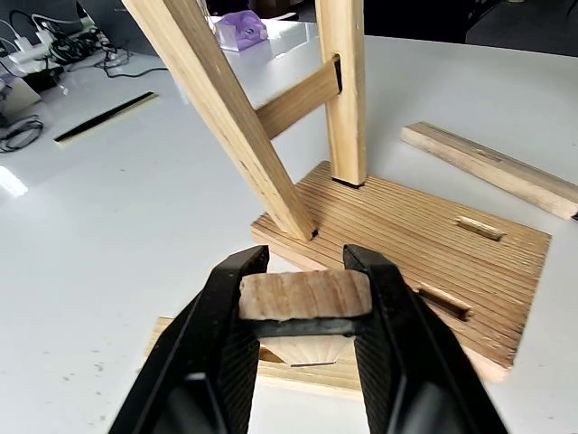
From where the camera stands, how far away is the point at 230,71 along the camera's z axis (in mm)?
159

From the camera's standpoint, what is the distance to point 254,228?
0.928 feet

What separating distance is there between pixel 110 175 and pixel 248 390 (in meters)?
0.46

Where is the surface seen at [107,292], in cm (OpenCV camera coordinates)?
(-19.2, 5.8, 27.7)

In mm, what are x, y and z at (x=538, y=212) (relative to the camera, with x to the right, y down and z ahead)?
(242, -23, 277)

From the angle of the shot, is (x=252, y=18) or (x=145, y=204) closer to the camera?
(x=145, y=204)

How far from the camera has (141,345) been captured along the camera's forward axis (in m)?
0.24

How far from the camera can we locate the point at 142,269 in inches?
11.44

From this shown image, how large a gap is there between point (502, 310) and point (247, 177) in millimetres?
213

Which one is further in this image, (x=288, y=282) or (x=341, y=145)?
(x=341, y=145)

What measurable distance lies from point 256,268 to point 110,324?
24.2cm

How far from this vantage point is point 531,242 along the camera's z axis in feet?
0.75

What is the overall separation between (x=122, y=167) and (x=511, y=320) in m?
0.52

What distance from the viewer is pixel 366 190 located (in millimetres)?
297

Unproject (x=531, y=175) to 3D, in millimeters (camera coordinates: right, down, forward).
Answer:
(243, -62, 287)

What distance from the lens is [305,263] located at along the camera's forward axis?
0.842 ft

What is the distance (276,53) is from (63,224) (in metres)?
0.62

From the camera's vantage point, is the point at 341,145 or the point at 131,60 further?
the point at 131,60

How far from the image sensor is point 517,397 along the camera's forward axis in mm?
180

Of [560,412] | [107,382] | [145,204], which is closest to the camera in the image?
[560,412]

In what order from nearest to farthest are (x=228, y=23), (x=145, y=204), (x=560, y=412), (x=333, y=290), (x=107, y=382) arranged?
(x=333, y=290), (x=560, y=412), (x=107, y=382), (x=145, y=204), (x=228, y=23)

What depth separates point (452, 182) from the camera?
32.2 centimetres

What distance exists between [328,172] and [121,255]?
0.25 meters
